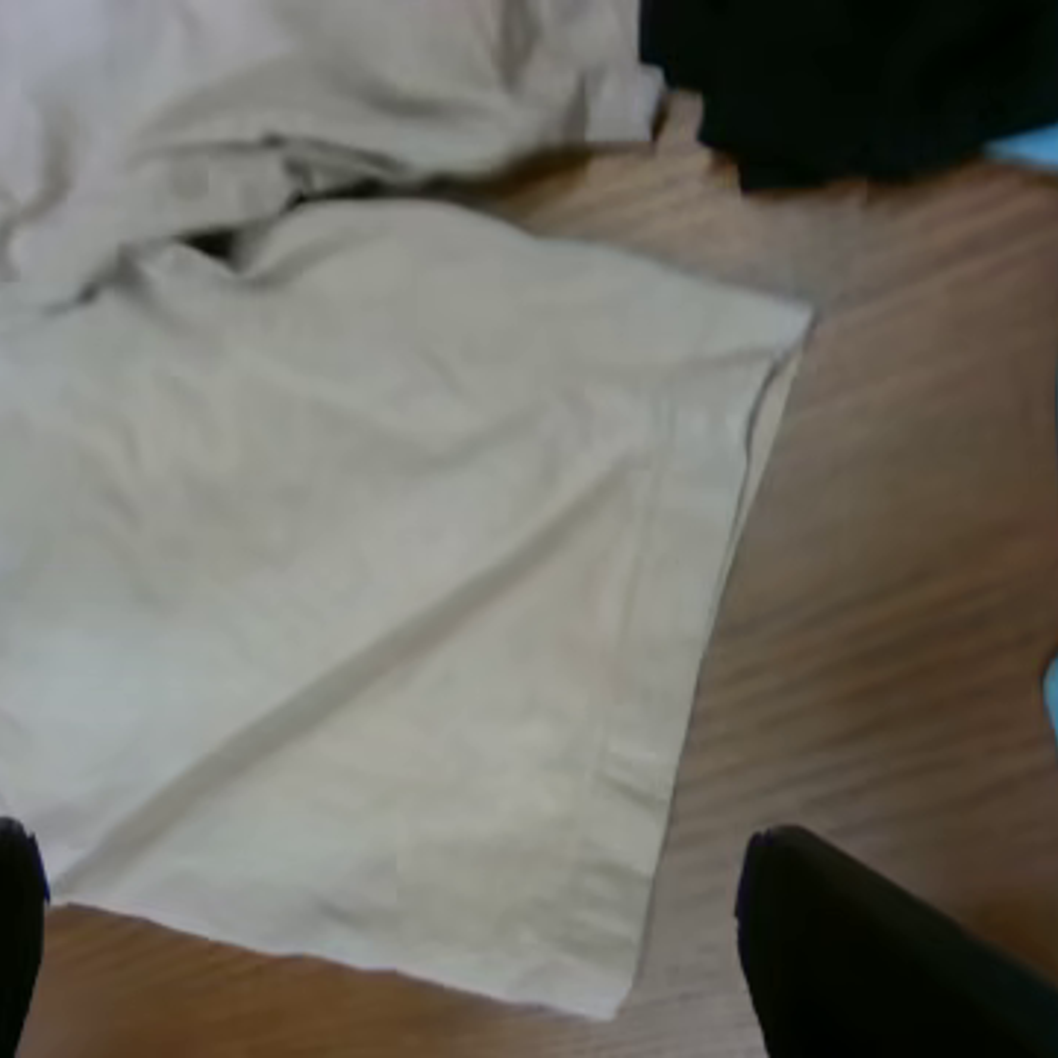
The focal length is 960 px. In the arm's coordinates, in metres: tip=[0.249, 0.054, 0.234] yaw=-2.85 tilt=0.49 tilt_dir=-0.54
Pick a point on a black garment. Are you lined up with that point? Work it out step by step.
Black garment: at (856, 86)
Spot straight below the gripper: (635, 578)
Gap right in the image ~ 0.061 m
Gap up in the image ~ 0.147 m
Image right, in the arm's axes = (cos(yaw), sin(yaw)) = (cos(-2.85), sin(-2.85)) = (-0.958, -0.287)
Image up, in the arm's axes = (-sin(yaw), cos(yaw)) = (0.287, -0.958)
Move = gap right * image right + gap up * image up = 0.061 * (-0.958, -0.287) + 0.147 * (0.287, -0.958) = (-0.016, -0.158) m
Goal = tip + move = (0.249, 0.054) + (-0.016, -0.158) = (0.233, -0.104) m
Length of the move = sqrt((-0.016)**2 + (-0.158)**2) = 0.159 m
Lined up (within 0.02 m)? 0.159 >= 0.02, so no
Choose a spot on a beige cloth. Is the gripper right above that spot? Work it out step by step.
Beige cloth: at (183, 553)
Spot straight below the gripper: (635, 578)
Gap right in the image ~ -0.180 m
Gap up in the image ~ 0.002 m
Image right, in the arm's axes = (cos(yaw), sin(yaw)) = (cos(-2.85), sin(-2.85)) = (-0.958, -0.287)
Image up, in the arm's axes = (-sin(yaw), cos(yaw)) = (0.287, -0.958)
Move = gap right * image right + gap up * image up = -0.180 * (-0.958, -0.287) + 0.002 * (0.287, -0.958) = (0.173, 0.050) m
Goal = tip + move = (0.249, 0.054) + (0.173, 0.050) = (0.422, 0.104) m
Length of the move = sqrt(0.173**2 + 0.050**2) = 0.180 m
Lined up (within 0.02 m)? 0.180 >= 0.02, so no
